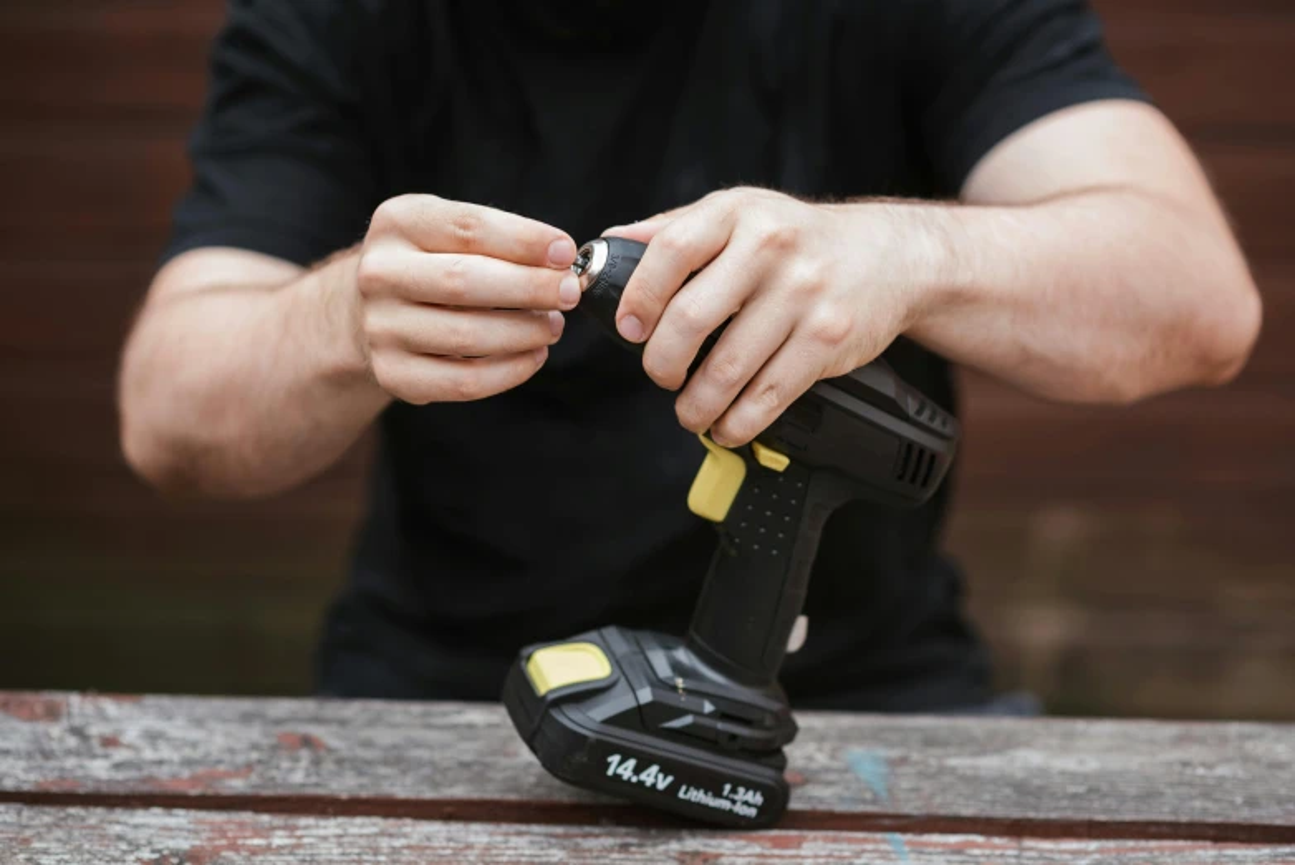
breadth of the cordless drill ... 8 in
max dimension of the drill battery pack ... 4 in
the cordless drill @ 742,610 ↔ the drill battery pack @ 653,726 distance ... 2 in
